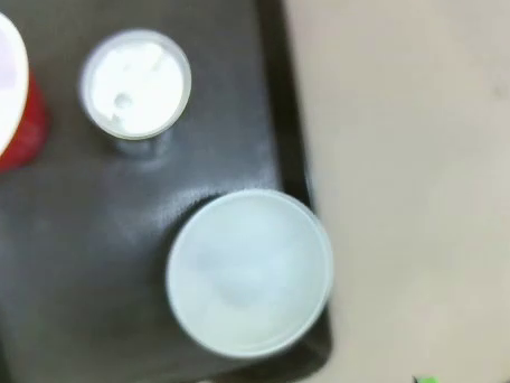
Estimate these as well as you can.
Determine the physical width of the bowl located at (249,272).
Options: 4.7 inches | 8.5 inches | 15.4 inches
4.7 inches
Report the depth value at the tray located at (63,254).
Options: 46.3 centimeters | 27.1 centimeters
27.1 centimeters
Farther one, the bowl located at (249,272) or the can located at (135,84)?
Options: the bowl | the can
the bowl
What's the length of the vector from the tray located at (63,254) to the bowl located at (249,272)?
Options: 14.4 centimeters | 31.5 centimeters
14.4 centimeters
